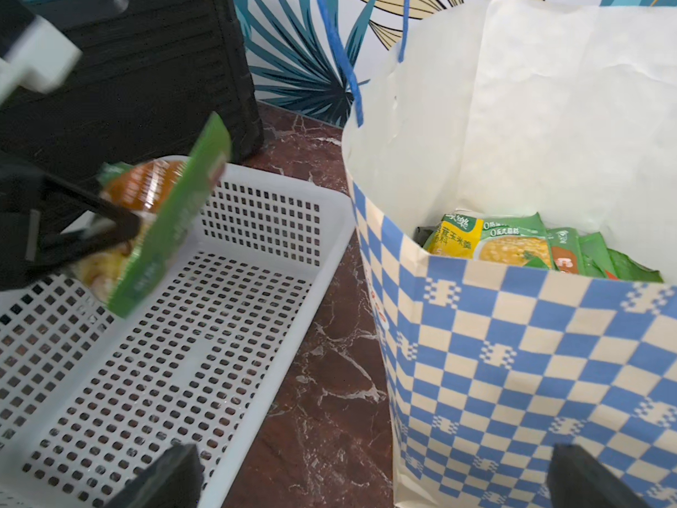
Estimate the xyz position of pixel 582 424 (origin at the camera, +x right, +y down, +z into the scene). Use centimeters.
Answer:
(9.8, 6.4, 14.1)

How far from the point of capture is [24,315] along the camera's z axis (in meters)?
0.354

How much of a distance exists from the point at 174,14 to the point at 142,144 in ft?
0.499

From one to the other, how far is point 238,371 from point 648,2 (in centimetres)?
56.9

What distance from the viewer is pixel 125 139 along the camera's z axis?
0.491 m

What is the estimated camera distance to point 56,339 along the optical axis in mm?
382

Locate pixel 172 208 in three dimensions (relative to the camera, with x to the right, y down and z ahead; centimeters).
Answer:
(-11.6, -3.0, 27.8)

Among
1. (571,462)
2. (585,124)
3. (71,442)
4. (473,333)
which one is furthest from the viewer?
(71,442)

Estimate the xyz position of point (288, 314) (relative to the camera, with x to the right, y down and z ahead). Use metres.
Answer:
(-0.053, 0.062, 0.421)

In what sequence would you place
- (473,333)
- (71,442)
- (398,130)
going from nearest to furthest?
(473,333) < (398,130) < (71,442)

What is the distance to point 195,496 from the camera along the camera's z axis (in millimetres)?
101

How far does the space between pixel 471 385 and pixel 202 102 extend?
50.7 cm

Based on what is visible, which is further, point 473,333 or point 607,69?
point 607,69

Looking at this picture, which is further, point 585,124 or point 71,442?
point 71,442

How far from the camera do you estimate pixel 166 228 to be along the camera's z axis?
0.281 metres

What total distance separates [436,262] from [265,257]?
37.3cm

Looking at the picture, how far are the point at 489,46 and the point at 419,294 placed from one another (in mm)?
248

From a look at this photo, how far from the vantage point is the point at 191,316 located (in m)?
0.428

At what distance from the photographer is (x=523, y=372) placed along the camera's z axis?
13.2 centimetres

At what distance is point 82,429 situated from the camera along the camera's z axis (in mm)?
363

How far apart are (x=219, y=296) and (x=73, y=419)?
6.48 inches

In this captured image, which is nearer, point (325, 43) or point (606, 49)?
point (606, 49)

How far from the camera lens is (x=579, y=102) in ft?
0.952
